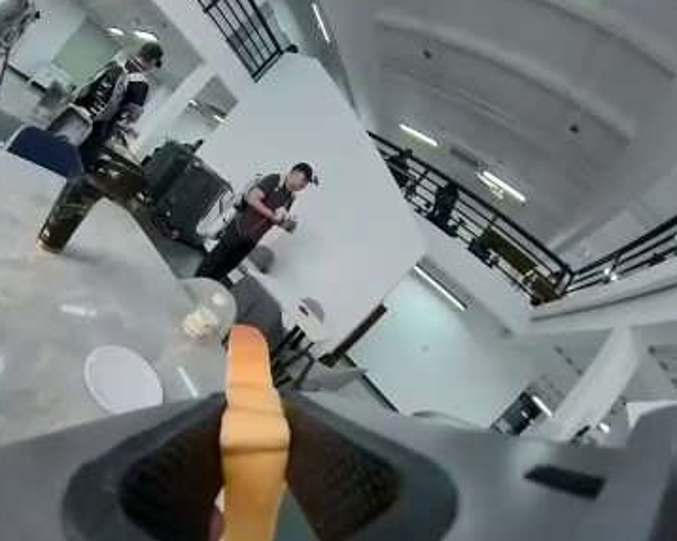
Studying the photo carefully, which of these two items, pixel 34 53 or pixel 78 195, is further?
pixel 34 53

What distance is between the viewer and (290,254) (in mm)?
3353

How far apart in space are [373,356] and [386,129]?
5886mm

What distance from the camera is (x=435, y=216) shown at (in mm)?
4751

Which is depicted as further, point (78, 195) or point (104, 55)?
point (104, 55)

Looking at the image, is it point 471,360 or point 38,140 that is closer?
point 38,140

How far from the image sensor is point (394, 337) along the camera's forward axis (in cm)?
521.8

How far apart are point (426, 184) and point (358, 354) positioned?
3.188 m

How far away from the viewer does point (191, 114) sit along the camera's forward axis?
5.204 m

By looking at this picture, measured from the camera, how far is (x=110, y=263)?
0.583 meters

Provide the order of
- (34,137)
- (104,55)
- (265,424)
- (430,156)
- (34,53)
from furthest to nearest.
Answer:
(430,156) → (104,55) → (34,53) → (34,137) → (265,424)

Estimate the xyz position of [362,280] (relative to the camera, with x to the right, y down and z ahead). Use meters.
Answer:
(0.256, 0.112, 3.175)

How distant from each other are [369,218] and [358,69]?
14.624 ft

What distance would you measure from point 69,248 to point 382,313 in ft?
13.520

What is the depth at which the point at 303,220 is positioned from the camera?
3403mm

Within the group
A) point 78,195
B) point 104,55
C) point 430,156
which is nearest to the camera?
point 78,195

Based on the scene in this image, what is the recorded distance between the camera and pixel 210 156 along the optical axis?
3.843m

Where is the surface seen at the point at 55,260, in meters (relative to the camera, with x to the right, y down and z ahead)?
(-0.578, -0.015, 0.408)

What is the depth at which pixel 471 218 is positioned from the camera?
15.700ft

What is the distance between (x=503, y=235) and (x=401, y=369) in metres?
2.767

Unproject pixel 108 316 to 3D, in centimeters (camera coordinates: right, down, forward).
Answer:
(-45.3, 10.3, 45.1)

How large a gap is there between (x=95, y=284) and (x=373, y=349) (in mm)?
5075

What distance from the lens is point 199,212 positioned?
10.520 feet
